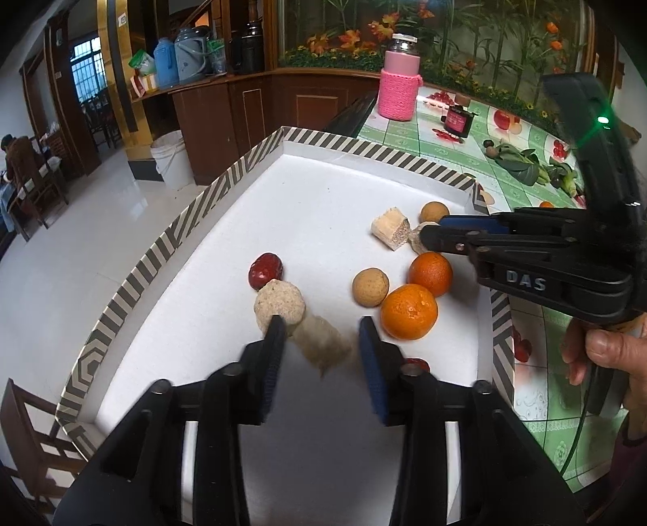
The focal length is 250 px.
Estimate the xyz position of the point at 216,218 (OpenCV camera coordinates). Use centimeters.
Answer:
(-8.5, -3.7, 19.0)

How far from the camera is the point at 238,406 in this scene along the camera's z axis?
0.215 feet

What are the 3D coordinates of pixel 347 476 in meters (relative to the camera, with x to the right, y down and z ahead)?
(0.014, 0.110, 0.094)

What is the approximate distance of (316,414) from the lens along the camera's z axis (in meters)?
0.115

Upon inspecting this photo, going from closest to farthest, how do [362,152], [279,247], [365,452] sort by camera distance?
[365,452], [279,247], [362,152]

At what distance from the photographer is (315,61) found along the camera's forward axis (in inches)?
38.75

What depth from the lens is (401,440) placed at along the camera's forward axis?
0.106 m

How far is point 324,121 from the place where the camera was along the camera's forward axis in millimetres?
1223

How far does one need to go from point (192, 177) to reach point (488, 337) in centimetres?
187.7

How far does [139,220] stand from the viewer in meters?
1.349

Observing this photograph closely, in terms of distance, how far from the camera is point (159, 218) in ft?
4.447

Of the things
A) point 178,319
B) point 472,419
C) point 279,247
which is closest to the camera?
point 472,419

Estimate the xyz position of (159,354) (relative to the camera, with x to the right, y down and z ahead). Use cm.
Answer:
(-9.9, 5.5, 12.3)

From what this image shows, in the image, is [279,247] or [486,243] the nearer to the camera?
[486,243]

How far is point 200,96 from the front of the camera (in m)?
1.024

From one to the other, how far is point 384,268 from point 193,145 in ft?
5.261

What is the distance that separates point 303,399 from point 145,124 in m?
2.029

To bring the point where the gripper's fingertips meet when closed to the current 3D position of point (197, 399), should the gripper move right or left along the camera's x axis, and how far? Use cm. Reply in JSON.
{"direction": "left", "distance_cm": 3.9}

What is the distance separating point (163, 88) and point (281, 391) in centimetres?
172.7

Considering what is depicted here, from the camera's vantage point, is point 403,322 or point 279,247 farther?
point 279,247

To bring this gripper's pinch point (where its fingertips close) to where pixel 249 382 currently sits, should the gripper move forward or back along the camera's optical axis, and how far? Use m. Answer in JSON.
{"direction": "back", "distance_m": 0.059}

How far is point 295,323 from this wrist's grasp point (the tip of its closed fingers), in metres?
0.014

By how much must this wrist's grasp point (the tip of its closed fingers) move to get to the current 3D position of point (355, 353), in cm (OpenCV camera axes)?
(2.1, 1.7, 0.8)

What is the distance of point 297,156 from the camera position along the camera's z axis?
0.878ft

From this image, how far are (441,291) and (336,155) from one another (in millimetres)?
184

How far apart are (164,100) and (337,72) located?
127.6 centimetres

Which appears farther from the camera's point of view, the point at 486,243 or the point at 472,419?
the point at 486,243
